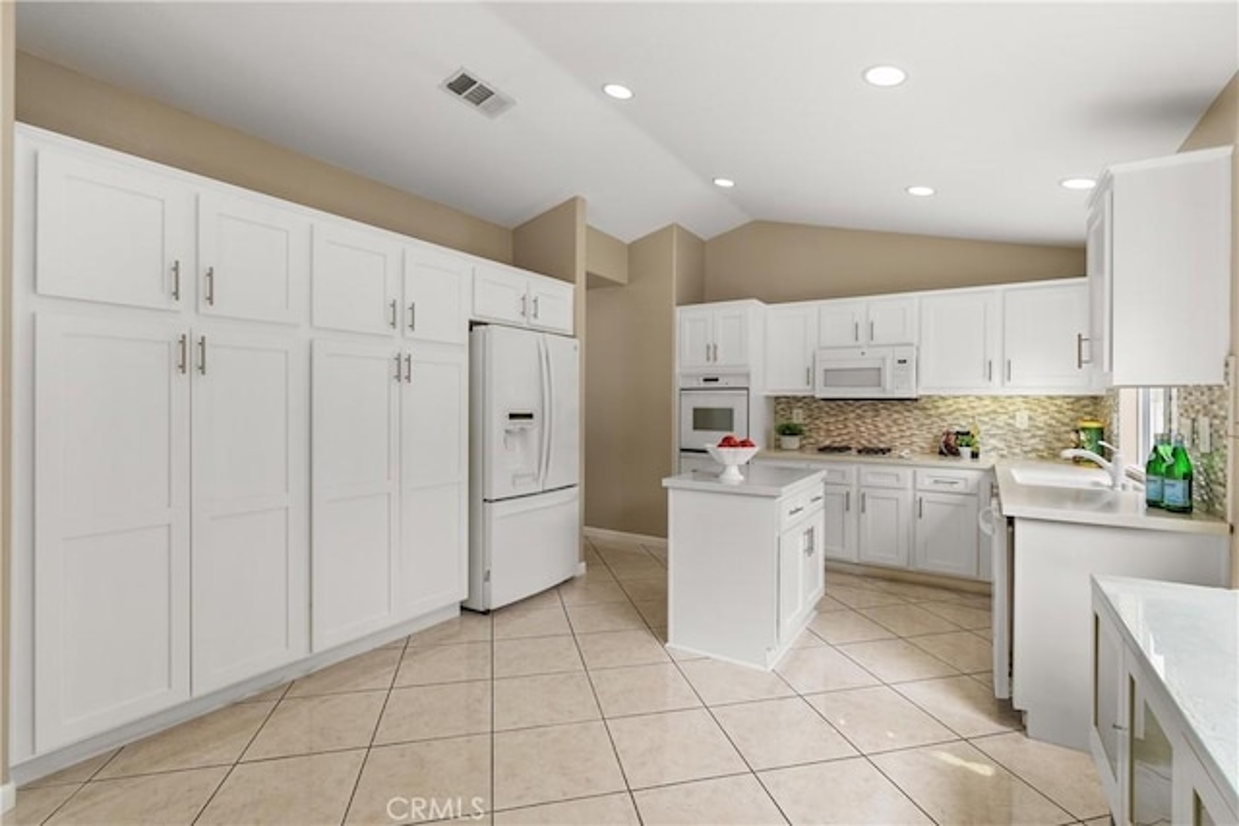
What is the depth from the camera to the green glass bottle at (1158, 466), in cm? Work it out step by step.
Edge pixels: (1162, 433), (1151, 507)
True size across the view ≈ 29.0 cm
Size in the image = √((1162 − 1151)² + (507 − 433)²) = 75 px
Focal length ≈ 620 px
Depth = focal length × true size / size in the image = 620 × 29.0 / 75 = 239.7 cm
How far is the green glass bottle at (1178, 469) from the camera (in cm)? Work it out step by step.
Edge pixels: (1178, 435), (1177, 512)
True size across the view ≈ 28.7 cm
Size in the image = √((1178 − 1177)² + (512 − 435)²) = 77 px
Depth = focal length × true size / size in the image = 620 × 28.7 / 77 = 231.1 cm
